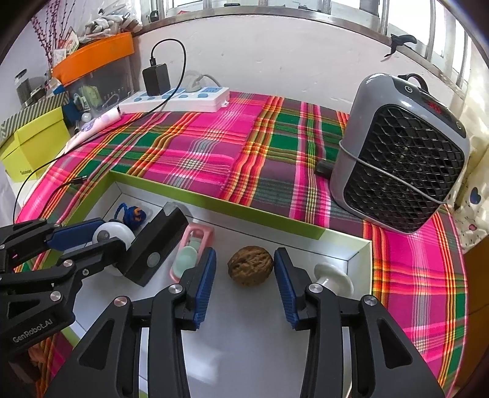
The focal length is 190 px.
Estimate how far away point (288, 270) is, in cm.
9.1
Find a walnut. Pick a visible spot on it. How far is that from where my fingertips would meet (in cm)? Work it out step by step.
Where the fingertips would meet: pixel (244, 257), depth ≈ 12.9 cm
Walnut: pixel (250, 265), depth ≈ 11.1 cm
Forward = object depth − fingertip depth = 11.1 − 12.9 = -1.8 cm
Right of the fingertips ≈ 0.3 cm
Down from the fingertips ≈ 0.1 cm
Straight-line distance = √(forward² + right² + down²) = √((-1.8)² + 0.3² + 0.1²) = 1.8 cm
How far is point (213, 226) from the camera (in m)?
0.153
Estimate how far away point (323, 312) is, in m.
0.061
